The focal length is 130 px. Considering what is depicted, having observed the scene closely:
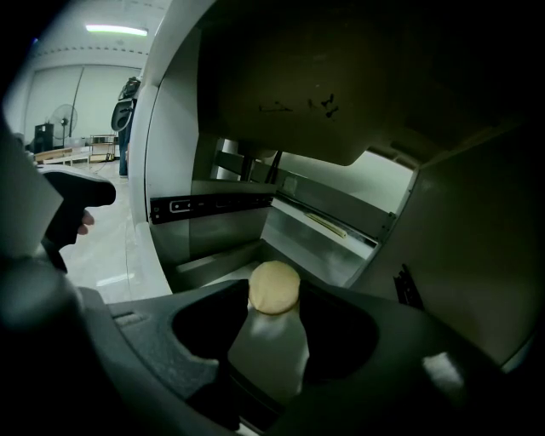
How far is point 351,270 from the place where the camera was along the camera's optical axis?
397mm

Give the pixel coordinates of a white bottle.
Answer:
(266,349)

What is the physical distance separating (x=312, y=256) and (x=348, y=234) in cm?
18.8

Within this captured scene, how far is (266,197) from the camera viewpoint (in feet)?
0.823

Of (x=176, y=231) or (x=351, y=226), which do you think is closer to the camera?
(x=176, y=231)

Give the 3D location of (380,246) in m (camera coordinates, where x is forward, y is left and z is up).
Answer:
(0.291, -0.299, -0.081)

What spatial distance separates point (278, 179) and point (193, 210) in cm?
36.1

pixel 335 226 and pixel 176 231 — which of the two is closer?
pixel 176 231

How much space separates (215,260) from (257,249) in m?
0.108

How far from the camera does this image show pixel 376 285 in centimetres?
27.1

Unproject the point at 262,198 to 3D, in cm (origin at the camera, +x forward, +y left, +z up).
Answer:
(24.5, 1.8, 3.6)

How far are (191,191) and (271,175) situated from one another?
0.370 m

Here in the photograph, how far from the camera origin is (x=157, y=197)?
10.9cm

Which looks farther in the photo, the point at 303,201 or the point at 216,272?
the point at 303,201

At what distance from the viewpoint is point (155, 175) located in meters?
0.099

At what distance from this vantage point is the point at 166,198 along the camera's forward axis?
4.57 inches

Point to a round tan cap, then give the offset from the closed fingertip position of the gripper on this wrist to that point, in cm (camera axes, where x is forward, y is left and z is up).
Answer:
(275,288), offset (-1.1, -1.0, -0.4)

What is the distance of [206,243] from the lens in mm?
193

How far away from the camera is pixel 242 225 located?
0.779ft
